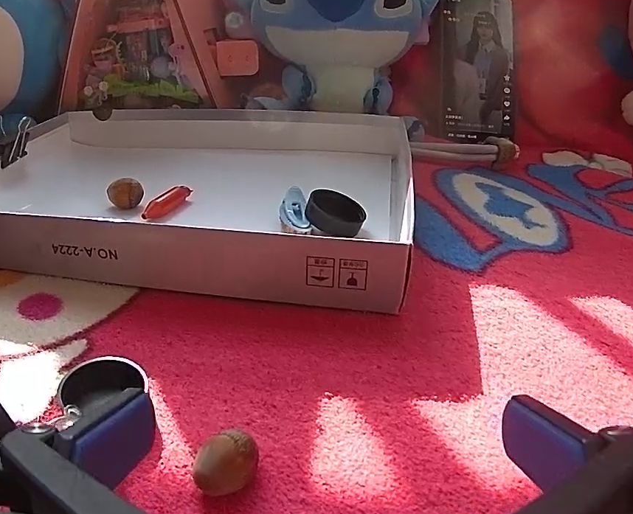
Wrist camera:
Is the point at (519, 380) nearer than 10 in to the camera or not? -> yes
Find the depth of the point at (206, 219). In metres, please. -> 0.327
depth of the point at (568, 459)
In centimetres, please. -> 9.7
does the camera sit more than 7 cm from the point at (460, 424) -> yes
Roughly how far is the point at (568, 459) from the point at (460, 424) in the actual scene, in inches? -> 3.5
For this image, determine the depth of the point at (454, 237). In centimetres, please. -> 31.4
